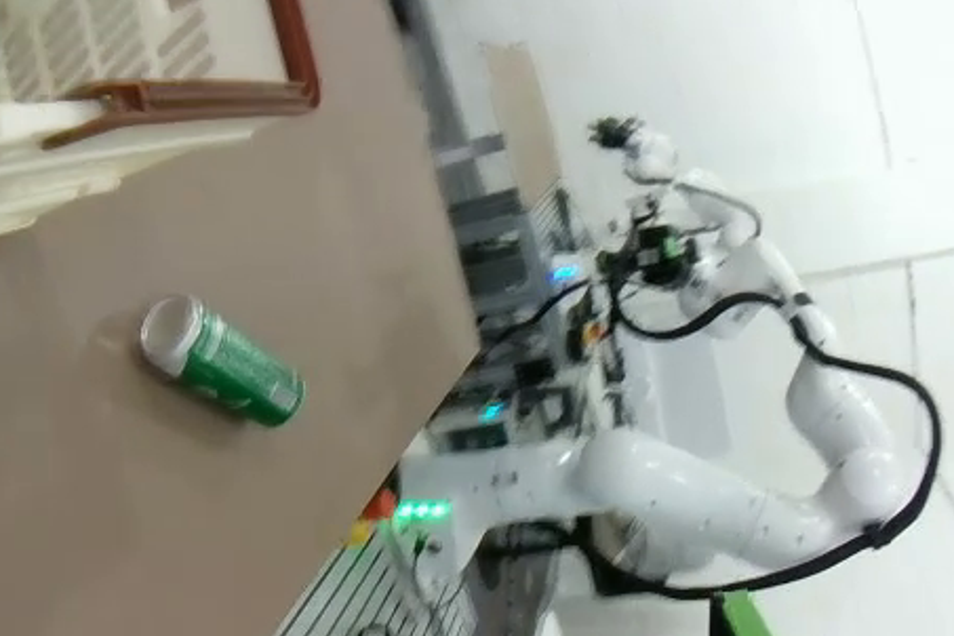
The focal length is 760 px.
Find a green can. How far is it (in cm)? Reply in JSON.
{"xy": [188, 340], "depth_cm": 46.4}
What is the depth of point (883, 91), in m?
3.62
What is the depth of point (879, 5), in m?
3.42
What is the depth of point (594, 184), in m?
4.51
